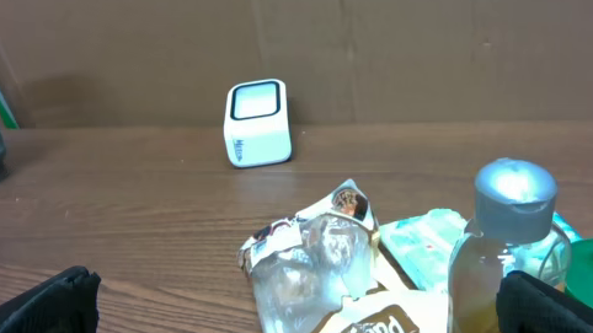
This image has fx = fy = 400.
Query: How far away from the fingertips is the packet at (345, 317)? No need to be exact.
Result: The gap is 19 cm.
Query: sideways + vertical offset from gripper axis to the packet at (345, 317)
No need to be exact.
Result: It's 2 cm right and 15 cm down in the gripper's frame.
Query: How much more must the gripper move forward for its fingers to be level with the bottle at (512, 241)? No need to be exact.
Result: Approx. 7 cm.
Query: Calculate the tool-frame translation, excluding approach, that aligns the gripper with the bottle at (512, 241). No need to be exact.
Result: You'd move 9 cm right and 4 cm down.
